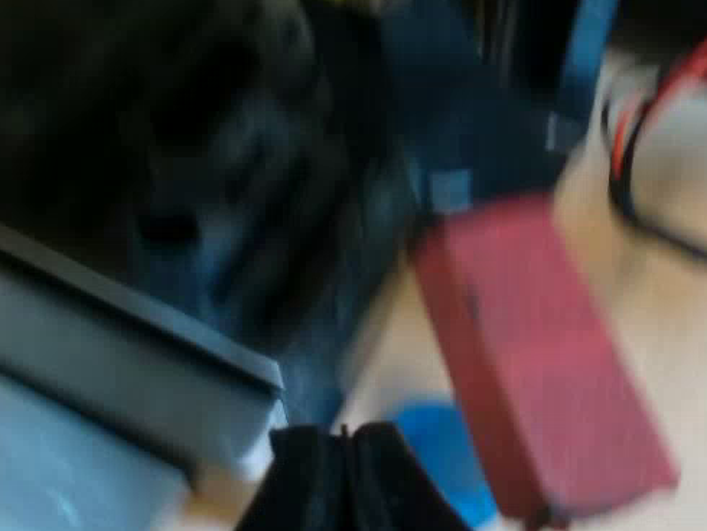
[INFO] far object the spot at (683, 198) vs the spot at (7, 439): spot at (683, 198)
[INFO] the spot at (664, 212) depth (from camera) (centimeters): 39
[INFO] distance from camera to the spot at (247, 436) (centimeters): 24
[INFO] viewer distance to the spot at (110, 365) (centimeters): 24
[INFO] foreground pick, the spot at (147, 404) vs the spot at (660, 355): spot at (147, 404)
